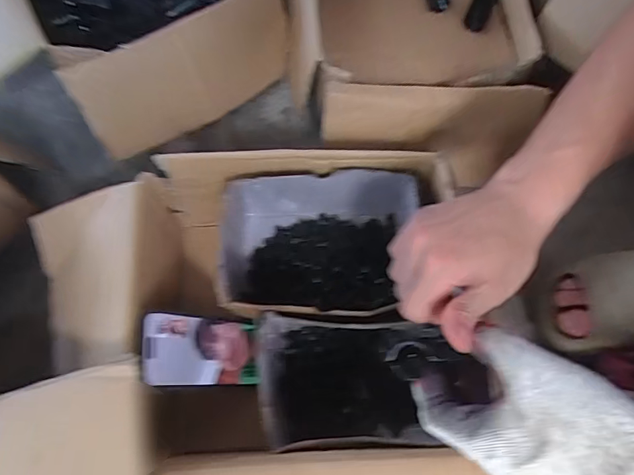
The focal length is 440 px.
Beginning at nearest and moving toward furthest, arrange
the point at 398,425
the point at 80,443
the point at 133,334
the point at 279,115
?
1. the point at 80,443
2. the point at 133,334
3. the point at 398,425
4. the point at 279,115

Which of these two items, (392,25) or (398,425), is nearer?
(398,425)

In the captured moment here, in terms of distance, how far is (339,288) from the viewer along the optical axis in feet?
1.655

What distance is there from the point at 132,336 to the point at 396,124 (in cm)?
36.6

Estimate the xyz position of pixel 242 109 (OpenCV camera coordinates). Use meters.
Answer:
(-0.112, -0.193, 0.664)

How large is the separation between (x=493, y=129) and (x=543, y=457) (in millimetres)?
387

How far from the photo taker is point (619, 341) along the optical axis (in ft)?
1.569

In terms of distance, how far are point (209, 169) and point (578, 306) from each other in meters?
0.445

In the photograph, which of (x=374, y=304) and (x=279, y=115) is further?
(x=279, y=115)

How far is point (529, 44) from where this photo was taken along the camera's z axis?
1.920 feet

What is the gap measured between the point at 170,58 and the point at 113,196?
0.756 feet

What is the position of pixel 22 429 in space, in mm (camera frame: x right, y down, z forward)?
(-231, 150, 344)

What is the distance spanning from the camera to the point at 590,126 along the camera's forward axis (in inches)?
12.82

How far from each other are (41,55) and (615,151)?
0.622 metres

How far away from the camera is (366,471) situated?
342 millimetres

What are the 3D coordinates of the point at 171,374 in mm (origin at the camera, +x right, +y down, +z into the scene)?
(-134, 126, 404)

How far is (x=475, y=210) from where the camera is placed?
0.328m

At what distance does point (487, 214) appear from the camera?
321 mm

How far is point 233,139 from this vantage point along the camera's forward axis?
0.641 m

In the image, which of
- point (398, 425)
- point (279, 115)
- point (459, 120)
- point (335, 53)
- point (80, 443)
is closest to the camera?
point (80, 443)

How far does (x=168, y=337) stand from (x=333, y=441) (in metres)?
0.178

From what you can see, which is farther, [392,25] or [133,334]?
[392,25]

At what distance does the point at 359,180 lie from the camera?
49.2cm
